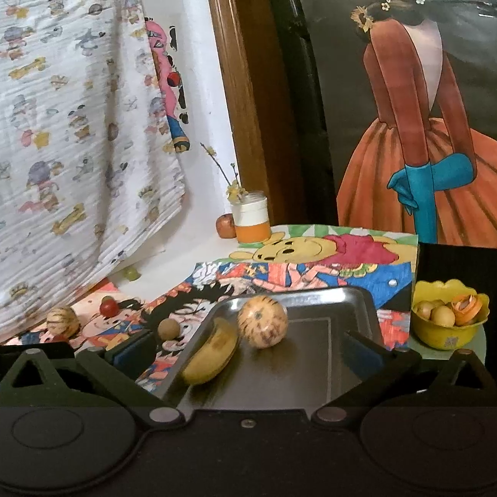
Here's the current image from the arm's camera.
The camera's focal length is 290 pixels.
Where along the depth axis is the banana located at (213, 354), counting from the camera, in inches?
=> 10.3 inches
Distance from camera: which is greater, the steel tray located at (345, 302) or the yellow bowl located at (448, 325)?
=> the yellow bowl
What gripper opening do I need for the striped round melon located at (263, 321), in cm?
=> 5.4 centimeters
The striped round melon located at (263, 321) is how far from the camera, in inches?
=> 10.9 inches
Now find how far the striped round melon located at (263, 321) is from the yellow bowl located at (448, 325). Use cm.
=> 46.9 centimeters
